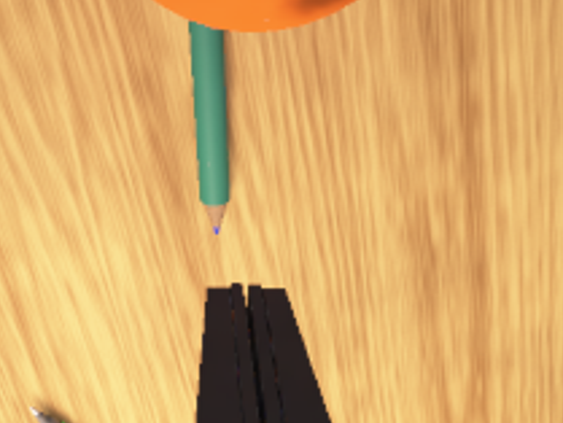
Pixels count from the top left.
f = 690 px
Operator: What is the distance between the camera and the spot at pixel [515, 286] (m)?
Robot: About 0.330 meters
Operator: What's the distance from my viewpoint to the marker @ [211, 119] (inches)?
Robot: About 10.5 inches
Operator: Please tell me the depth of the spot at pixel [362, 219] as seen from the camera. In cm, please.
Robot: About 30.7 centimeters
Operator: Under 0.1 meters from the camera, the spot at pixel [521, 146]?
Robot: No
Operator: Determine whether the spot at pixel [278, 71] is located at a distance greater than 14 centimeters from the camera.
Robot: Yes
